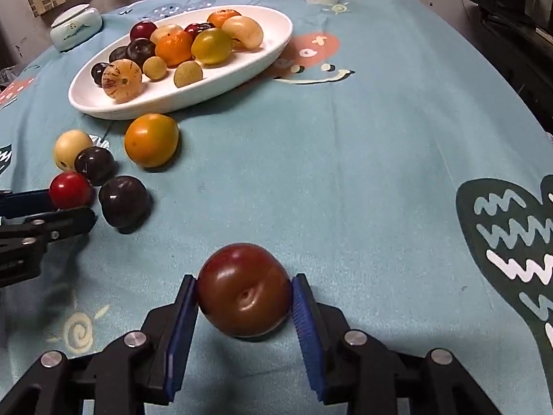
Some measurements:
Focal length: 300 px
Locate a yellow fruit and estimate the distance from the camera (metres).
71,148, 0.208 m
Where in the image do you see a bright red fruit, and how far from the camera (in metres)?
70,190, 0.182 m
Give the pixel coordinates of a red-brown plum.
244,296
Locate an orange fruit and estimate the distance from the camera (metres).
151,140, 0.189 m
